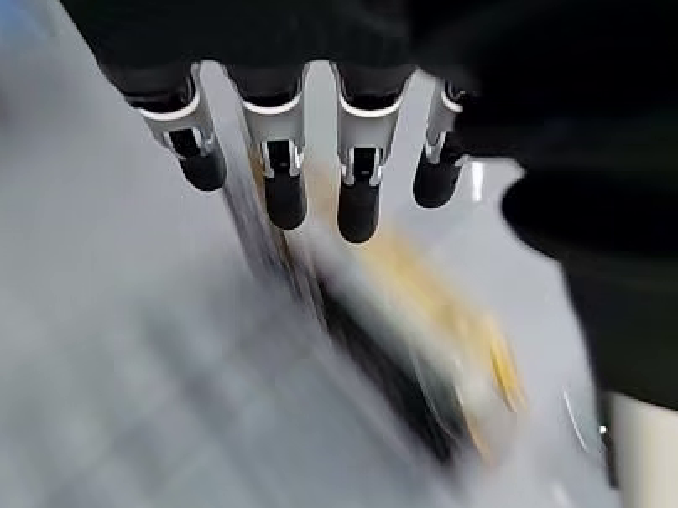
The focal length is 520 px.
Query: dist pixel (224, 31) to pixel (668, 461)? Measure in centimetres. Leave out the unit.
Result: 12.1
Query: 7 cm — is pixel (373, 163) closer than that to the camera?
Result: No.
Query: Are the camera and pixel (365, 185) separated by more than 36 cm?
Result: No.
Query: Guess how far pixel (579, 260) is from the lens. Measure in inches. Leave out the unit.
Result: 3.3
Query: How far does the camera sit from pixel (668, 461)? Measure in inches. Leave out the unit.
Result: 4.3
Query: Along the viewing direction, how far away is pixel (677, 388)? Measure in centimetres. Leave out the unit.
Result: 9.7
